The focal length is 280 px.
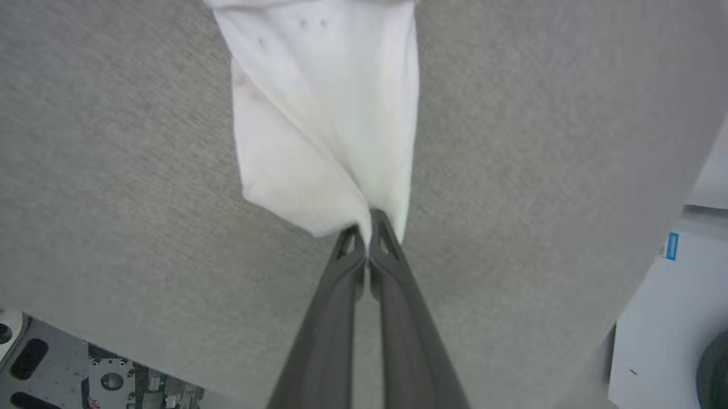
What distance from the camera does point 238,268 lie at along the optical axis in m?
0.134

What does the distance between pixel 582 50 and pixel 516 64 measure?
54mm

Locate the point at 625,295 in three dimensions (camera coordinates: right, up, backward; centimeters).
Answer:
(23.4, -8.3, -23.4)

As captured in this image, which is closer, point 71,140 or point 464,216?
point 71,140

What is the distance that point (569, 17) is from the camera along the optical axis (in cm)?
15.4

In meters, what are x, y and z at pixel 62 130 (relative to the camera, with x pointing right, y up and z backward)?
(-0.119, 0.028, -0.104)

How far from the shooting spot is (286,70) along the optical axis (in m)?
0.114

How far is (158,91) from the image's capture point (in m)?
0.108

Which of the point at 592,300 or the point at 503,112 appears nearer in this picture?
the point at 503,112

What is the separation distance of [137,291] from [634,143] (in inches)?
12.77

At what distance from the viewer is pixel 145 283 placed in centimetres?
12.8

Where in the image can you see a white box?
[671,318]

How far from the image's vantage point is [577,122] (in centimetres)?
17.0

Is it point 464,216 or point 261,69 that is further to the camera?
point 464,216

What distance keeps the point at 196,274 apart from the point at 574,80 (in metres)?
0.238

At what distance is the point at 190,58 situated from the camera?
10.8 centimetres

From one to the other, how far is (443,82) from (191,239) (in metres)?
0.142

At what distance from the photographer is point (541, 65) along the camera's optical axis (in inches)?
6.04
